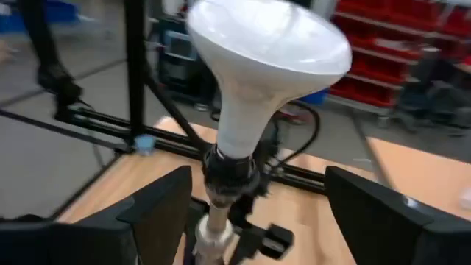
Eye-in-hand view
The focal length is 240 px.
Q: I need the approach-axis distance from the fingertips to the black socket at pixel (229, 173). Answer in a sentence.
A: The axial distance from the jaws to the black socket at pixel (229, 173) is 7.1 centimeters.
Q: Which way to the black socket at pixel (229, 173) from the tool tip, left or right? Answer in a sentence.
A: In the photo, the black socket at pixel (229, 173) is found to the left of the gripper.
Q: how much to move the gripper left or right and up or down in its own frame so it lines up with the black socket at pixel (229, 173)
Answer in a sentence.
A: The sideways and vertical offset from the gripper's axis to the black socket at pixel (229, 173) is 1.6 centimeters left and 4.0 centimeters down.
